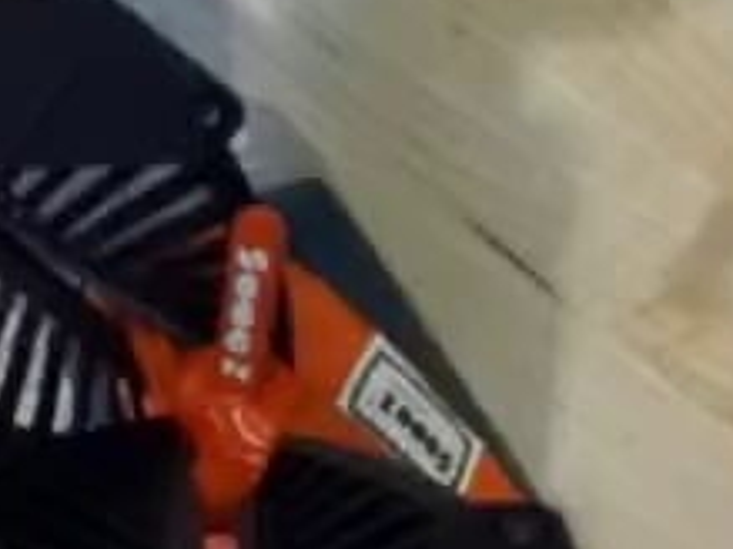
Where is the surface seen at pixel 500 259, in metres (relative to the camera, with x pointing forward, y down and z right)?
(0.317, -0.003, 0.033)

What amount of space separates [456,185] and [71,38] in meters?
0.145

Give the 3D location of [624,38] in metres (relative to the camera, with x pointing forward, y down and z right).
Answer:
(0.308, -0.056, 0.060)

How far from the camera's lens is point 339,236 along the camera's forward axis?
0.308m

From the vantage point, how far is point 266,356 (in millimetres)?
201

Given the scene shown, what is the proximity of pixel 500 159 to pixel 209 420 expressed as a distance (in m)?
0.148

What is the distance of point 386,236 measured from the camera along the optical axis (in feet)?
1.024

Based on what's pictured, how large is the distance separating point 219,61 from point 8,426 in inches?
5.11

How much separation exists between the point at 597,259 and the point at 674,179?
0.027 m

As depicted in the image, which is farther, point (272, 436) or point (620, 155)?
point (620, 155)

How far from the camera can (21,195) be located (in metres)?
0.187

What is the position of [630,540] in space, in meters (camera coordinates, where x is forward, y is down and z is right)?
(0.338, 0.072, 0.070)

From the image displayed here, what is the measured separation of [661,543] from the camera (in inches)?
13.34

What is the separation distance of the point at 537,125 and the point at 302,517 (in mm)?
163

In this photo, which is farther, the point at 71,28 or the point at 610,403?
the point at 610,403

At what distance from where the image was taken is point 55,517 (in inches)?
6.47

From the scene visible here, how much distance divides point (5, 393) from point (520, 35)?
16.4 cm

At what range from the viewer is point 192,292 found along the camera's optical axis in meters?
0.200

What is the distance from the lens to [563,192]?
1.032 ft

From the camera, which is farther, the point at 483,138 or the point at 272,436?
the point at 483,138

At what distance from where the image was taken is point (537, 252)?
31.7cm
